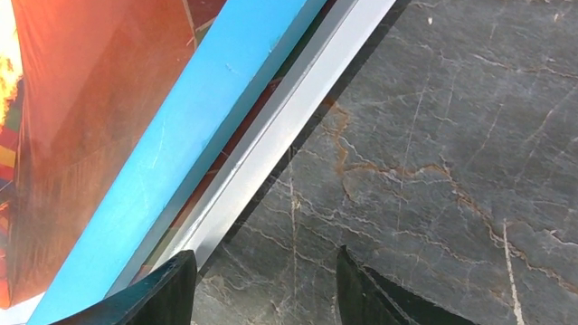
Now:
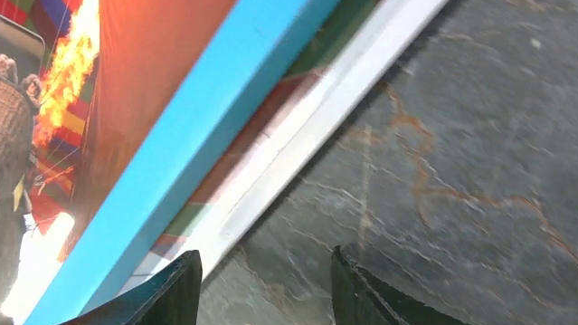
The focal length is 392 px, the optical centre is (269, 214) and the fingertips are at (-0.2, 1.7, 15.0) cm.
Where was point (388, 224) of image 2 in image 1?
[316, 204]
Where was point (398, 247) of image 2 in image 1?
[328, 225]
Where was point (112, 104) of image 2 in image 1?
[46, 130]
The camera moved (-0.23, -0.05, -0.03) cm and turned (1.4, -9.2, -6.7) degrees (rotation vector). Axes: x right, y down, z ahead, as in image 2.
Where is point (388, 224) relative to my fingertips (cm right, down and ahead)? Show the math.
In image 1: (316, 204)
Lens distortion: small
Corrected for the turn = (316, 204) rotated by (-1.4, 9.2, 6.7) degrees = (382, 223)
Shift in x = 382 - 388 = -6 px, too small to triangulate
Depth: about 14.6 cm
Right of the camera = (x - centre x) * depth / focal length = (388 - 269) * 14.6 / 392 = 4.4 cm
Down from the camera = (y - centre y) * depth / focal length = (224 - 214) * 14.6 / 392 = 0.4 cm
From the fingertips = (right, down, depth) - fingertips = (4.4, 0.4, 14.6) - (-0.2, 1.7, 15.0) = (4.6, -1.3, -0.4) cm
Between the fingers? maybe
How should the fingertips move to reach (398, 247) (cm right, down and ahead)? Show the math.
In image 1: (328, 225)
Lens distortion: small
Corrected for the turn = (328, 225) rotated by (-1.4, 9.2, 6.7) degrees = (392, 246)
Shift in x = 392 - 398 = -6 px, too small to triangulate
Depth: about 14.6 cm
Right of the camera = (x - centre x) * depth / focal length = (398 - 269) * 14.6 / 392 = 4.8 cm
Down from the camera = (y - centre y) * depth / focal length = (247 - 214) * 14.6 / 392 = 1.2 cm
From the fingertips = (right, down, depth) - fingertips = (4.8, 1.2, 14.6) - (-0.2, 1.7, 15.0) = (5.0, -0.5, -0.4) cm
Between the fingers? maybe
